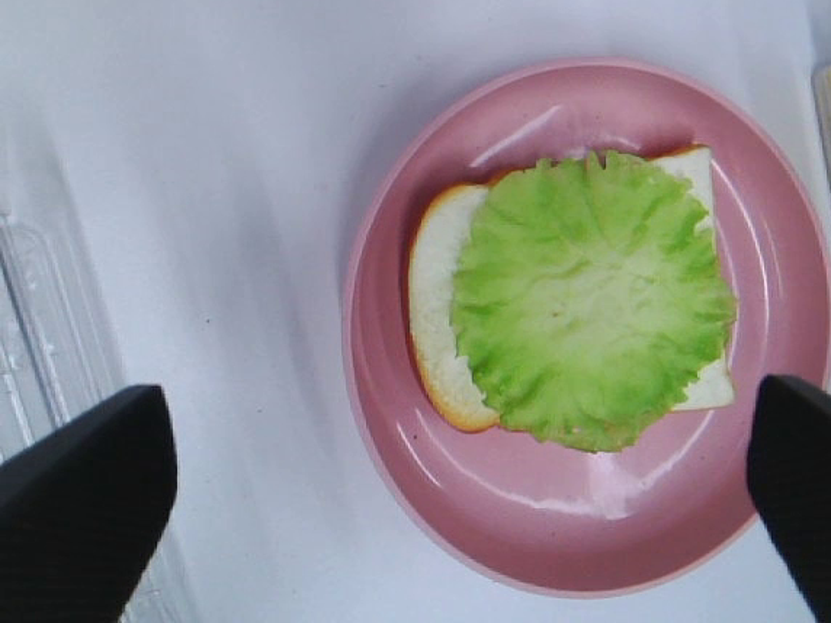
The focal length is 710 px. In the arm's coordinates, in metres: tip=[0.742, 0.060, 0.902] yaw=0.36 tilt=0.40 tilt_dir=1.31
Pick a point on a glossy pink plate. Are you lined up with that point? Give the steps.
Glossy pink plate: pixel (581, 555)
Spot straight below the gripper: (358, 311)
Gap right in the picture ~ 0.093 m
Gap up in the picture ~ -0.102 m
Picture right, in the arm's axes = (cos(yaw), sin(yaw)) = (cos(0.36), sin(0.36)) = (0.936, 0.352)
Picture up, in the arm's axes = (-sin(yaw), cos(yaw)) = (-0.352, 0.936)
Move = gap right * picture right + gap up * picture up = 0.093 * (0.936, 0.352) + (-0.102) * (-0.352, 0.936) = (0.123, -0.063) m
Goal = tip + move = (0.742, 0.060) + (0.123, -0.063) = (0.865, -0.003) m
Length of the move = sqrt(0.123**2 + (-0.063)**2) = 0.138 m
Lined up (within 0.02 m)? 0.138 >= 0.02, so no
